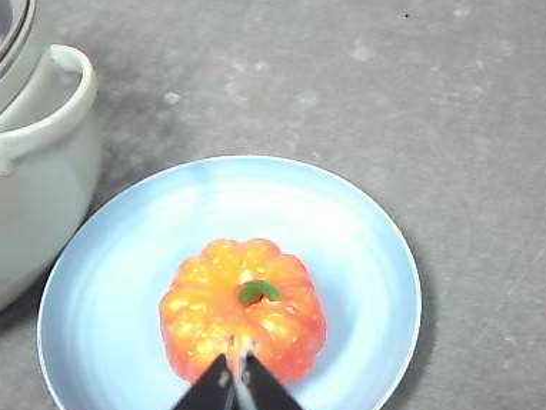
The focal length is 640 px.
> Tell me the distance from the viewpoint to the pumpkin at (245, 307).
294 millimeters
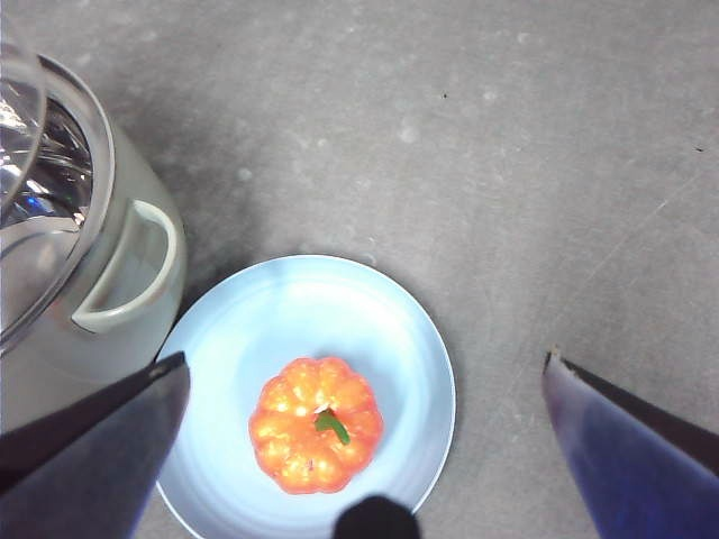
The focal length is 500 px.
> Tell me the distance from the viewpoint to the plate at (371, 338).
368 millimeters
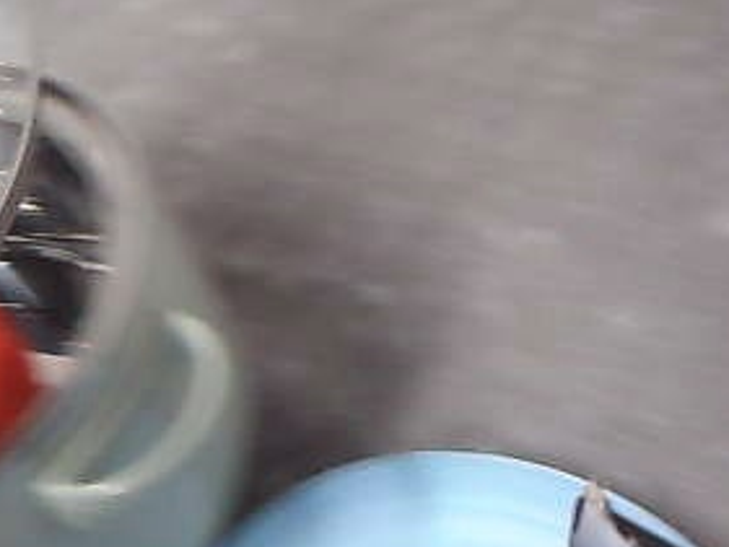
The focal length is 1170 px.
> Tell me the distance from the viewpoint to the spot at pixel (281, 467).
462 millimeters
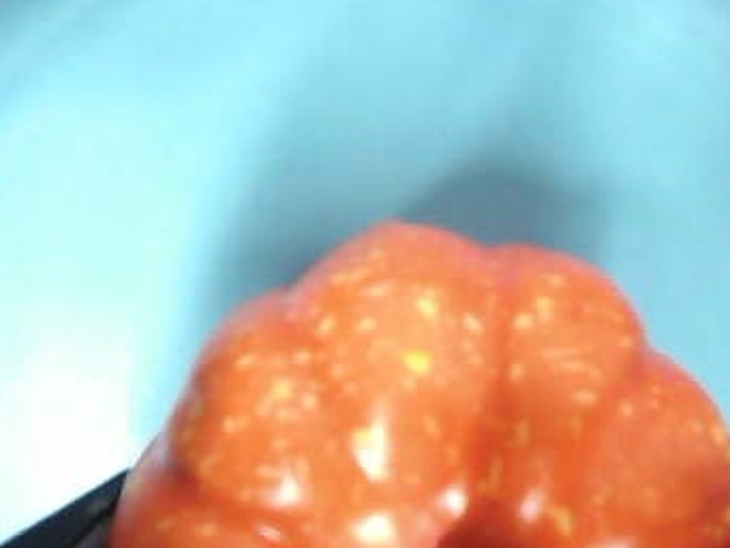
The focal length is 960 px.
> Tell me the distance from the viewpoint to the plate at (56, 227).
162 millimeters
